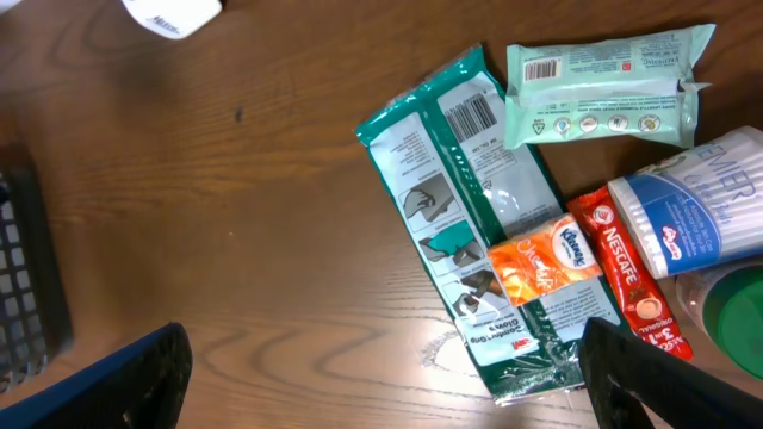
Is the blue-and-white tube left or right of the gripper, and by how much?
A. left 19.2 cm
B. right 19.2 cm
B.
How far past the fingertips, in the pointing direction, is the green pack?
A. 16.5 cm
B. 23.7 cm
B.
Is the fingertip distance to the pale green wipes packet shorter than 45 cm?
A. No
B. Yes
B.
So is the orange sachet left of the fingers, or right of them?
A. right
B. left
A.
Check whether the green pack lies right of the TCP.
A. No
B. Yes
B.
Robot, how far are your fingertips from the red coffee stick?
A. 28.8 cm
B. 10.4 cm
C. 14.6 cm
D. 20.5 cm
A.
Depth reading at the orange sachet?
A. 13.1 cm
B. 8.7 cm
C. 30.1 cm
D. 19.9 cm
C.
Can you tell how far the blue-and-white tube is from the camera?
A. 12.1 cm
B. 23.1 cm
B.
